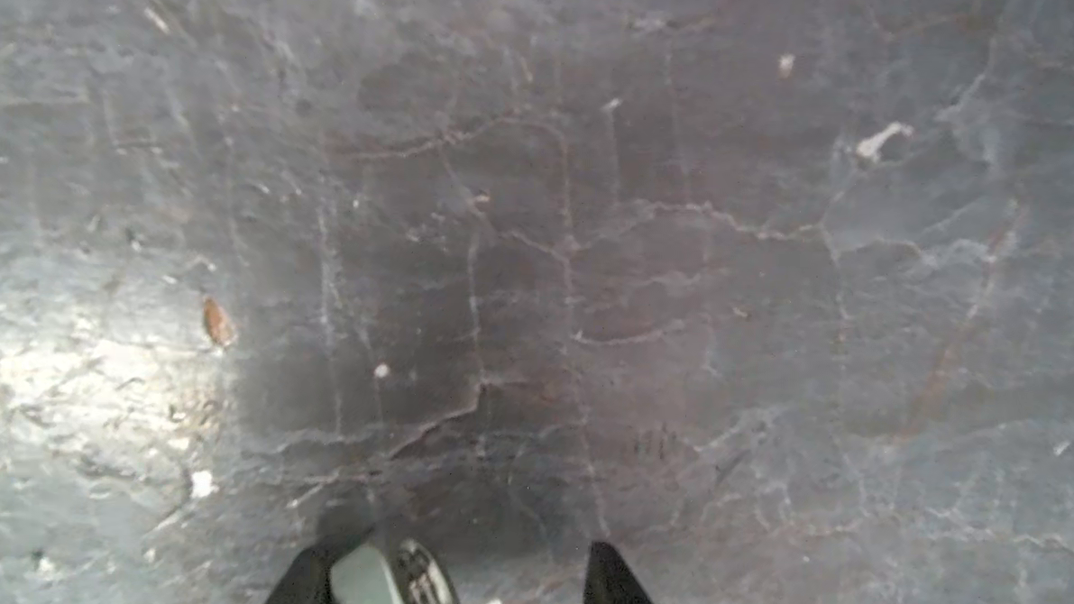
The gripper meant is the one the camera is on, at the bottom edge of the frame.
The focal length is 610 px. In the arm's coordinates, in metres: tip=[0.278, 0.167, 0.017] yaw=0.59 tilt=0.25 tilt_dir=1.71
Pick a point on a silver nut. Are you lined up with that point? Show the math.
Silver nut: at (395, 599)
Spot straight below the gripper: (450, 560)
Error right in the picture ≈ -0.009 m
Error up in the picture ≈ 0.006 m, after correcting for the viewing angle (in raw pixels, the point is below the landing spot)
Picture right, in the arm's axes = (cos(yaw), sin(yaw)) = (cos(0.59), sin(0.59)) = (0.831, 0.556)
Picture up, in the arm's axes = (-sin(yaw), cos(yaw)) = (-0.556, 0.831)
Move = error right × picture right + error up × picture up = -0.009 × (0.831, 0.556) + 0.006 × (-0.556, 0.831) = (-0.011, 0.000) m
Target = tip + move = (0.278, 0.167) + (-0.011, 0.000) = (0.267, 0.167) m
Length of the move = √((-0.011)² + 0.000²) = 0.011 m
Lined up (within 0.02 m)? 0.011 < 0.02, so yes
